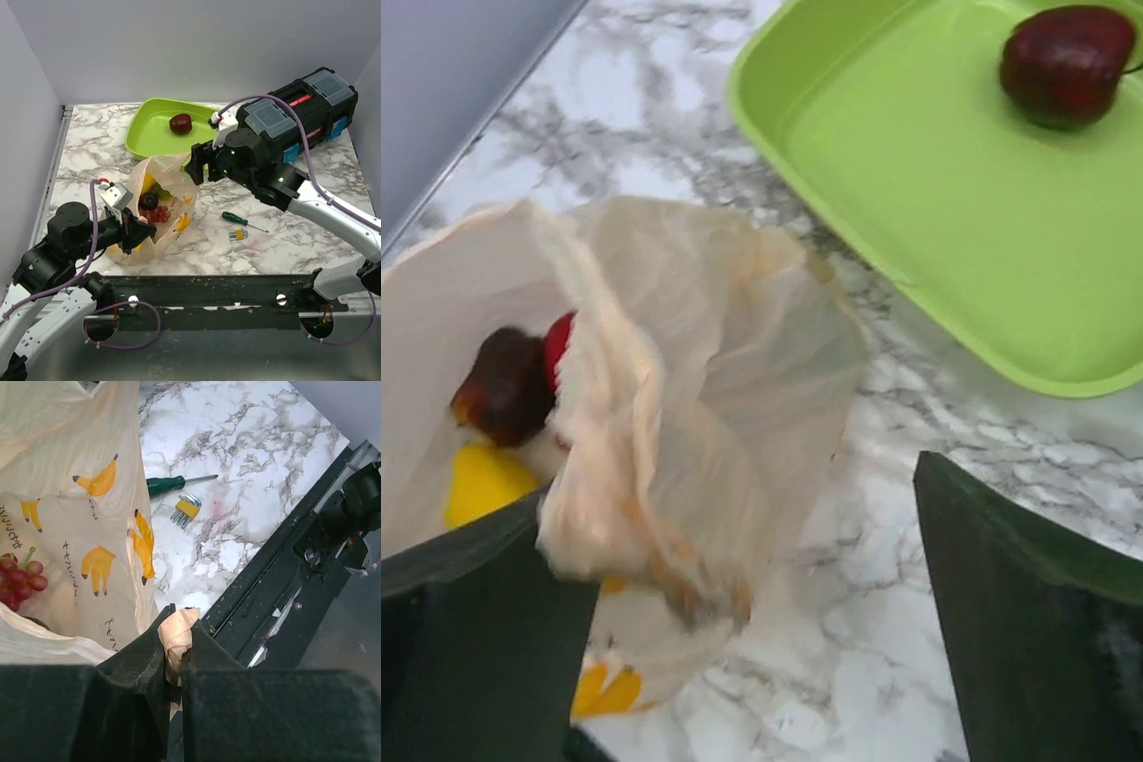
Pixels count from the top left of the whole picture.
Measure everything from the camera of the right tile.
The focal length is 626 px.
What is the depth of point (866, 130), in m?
0.491
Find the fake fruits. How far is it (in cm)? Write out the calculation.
Pixel: (505, 384)
Opposite edges: (485, 436), (539, 337)
Span in the image = √((539 − 485)² + (436 − 337)²) = 113 px
Real span ≈ 7.8 cm
Distance from the camera = focal length × real span ÷ span in the image = 626 × 7.8 ÷ 113 = 43.2 cm
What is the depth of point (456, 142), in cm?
62.0
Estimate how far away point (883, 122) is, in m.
0.490
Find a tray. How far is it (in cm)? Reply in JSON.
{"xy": [961, 240], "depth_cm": 44.9}
